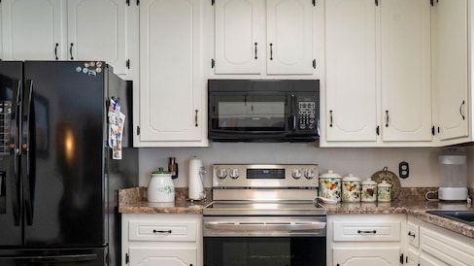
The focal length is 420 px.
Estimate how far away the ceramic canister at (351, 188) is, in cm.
302.0
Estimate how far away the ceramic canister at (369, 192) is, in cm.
302.0
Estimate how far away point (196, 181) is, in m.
3.002
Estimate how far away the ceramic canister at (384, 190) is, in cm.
300.8
